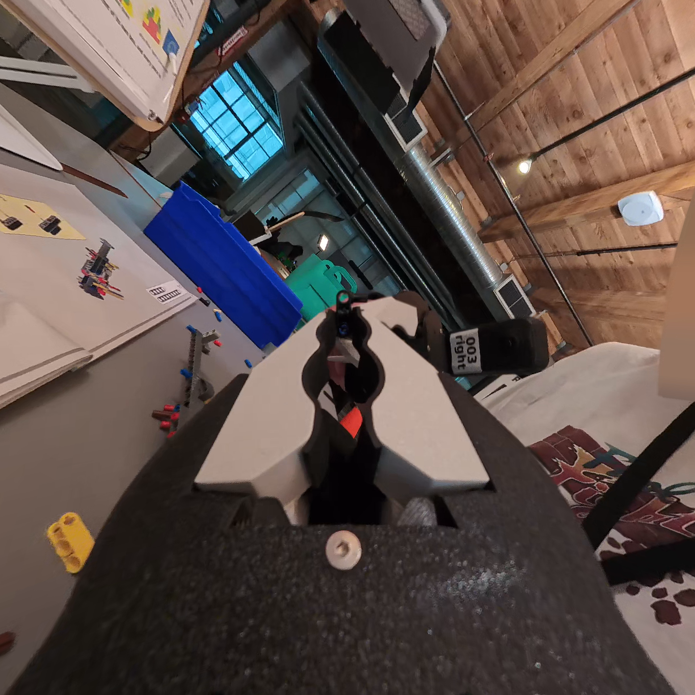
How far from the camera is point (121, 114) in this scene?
61.9cm

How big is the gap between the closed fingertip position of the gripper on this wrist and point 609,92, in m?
3.39

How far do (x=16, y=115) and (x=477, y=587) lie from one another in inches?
26.39

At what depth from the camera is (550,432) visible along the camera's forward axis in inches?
12.44

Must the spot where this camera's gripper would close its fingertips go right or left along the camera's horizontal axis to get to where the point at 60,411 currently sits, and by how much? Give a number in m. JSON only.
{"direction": "left", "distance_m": 0.162}

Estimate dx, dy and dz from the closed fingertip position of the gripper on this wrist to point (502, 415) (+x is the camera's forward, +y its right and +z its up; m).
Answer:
(0.235, 0.206, -0.105)

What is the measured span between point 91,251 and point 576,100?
3.55m

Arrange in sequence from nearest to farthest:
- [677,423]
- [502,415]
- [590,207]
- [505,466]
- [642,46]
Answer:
[505,466], [677,423], [502,415], [642,46], [590,207]

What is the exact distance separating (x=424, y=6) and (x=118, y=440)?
860 millimetres

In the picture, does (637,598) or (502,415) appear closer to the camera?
(637,598)

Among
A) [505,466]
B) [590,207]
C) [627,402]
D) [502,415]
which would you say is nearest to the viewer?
[505,466]

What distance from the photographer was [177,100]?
11.324 ft

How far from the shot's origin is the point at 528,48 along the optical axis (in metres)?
2.41

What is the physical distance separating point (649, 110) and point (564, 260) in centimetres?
180.4

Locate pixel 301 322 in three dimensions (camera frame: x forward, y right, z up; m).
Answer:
(1.405, -0.221, 0.121)

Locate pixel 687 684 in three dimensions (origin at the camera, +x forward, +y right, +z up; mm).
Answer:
(153, 178, -177)

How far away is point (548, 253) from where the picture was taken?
3794 millimetres

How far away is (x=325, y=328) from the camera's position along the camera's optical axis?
0.12 meters

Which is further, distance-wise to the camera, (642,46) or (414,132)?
(414,132)

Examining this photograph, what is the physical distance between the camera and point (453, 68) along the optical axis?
3.08 m

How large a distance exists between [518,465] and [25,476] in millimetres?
198

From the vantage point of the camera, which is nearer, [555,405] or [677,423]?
[677,423]

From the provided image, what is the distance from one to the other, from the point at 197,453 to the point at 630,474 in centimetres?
32.2

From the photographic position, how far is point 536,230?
3.21 metres

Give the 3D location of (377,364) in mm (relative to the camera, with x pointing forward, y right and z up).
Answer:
(100, 10, -6)

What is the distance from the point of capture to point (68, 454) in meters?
0.15

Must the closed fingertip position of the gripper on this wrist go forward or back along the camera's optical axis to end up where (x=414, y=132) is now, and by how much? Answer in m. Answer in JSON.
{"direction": "forward", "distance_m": 3.076}
